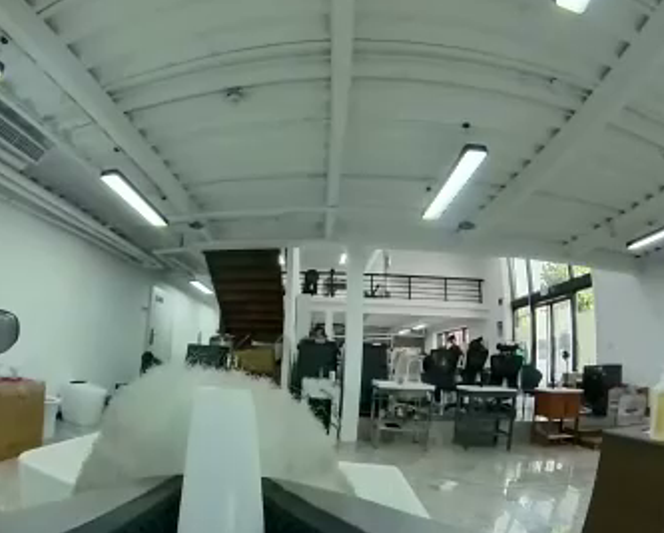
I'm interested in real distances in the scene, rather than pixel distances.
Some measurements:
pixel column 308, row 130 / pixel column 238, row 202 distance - 1.48 m
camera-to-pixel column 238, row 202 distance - 3.65 m
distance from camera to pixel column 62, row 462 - 0.65 m
